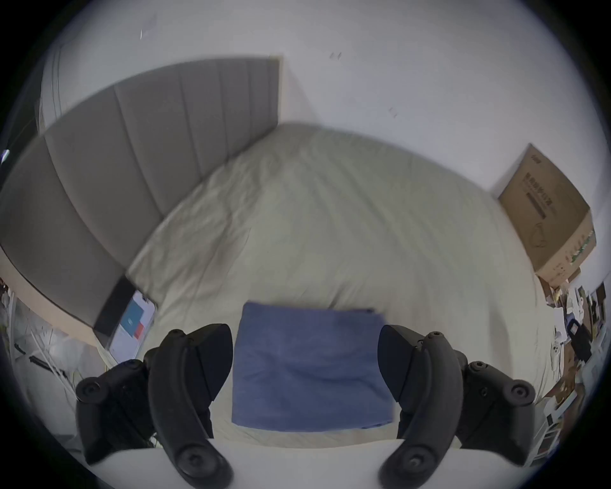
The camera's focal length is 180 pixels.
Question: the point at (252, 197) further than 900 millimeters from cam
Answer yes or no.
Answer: no

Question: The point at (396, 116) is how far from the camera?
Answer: 693 millimeters

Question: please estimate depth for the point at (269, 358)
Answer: 210 millimeters

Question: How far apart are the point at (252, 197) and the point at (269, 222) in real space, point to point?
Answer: 98 millimeters

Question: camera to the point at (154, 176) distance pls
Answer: 307 millimeters

